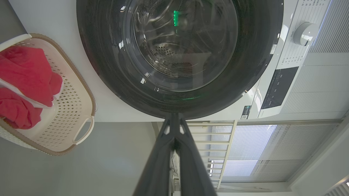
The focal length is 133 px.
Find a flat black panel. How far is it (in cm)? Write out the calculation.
Location: (280, 87)
Endpoints: (269, 108), (287, 68)
Size in the image = √((287 - 269)² + (108 - 68)²) = 44 px
Physical size ≈ 15.2 cm
Depth = focal length · physical size / size in the image = 133 · 15.2 / 44 = 45.9 cm
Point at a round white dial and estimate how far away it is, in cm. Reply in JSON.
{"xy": [305, 33], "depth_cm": 32.9}
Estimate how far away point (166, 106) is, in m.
0.49
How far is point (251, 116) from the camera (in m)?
0.51
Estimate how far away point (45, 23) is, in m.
0.38
